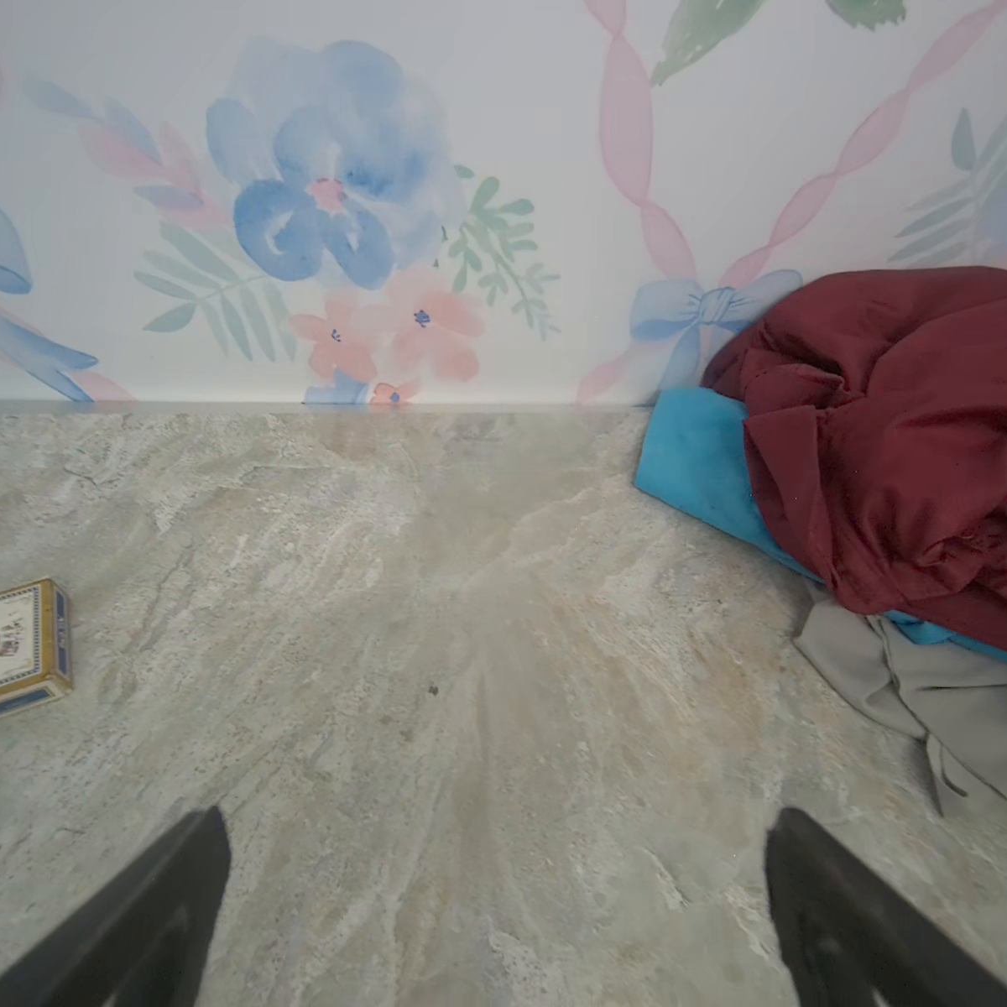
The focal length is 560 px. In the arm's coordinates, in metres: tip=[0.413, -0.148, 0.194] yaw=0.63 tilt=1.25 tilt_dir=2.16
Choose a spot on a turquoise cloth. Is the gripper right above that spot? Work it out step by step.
Turquoise cloth: pixel (689, 473)
Spot straight below the gripper: (443, 999)
Error right in the picture ≈ 0.168 m
Error up in the picture ≈ 0.282 m
Picture right, in the arm's axes = (cos(yaw), sin(yaw)) = (cos(0.63), sin(0.63)) = (0.808, 0.589)
Picture up, in the arm's axes = (-sin(yaw), cos(yaw)) = (-0.589, 0.808)
Move = error right × picture right + error up × picture up = 0.168 × (0.808, 0.589) + 0.282 × (-0.589, 0.808) = (-0.030, 0.327) m
Goal = tip + move = (0.413, -0.148) + (-0.030, 0.327) = (0.383, 0.179) m
Distance to move = √((-0.030)² + 0.327²) = 0.328 m
Lined up (within 0.02 m)? 0.328 ≥ 0.02, so no
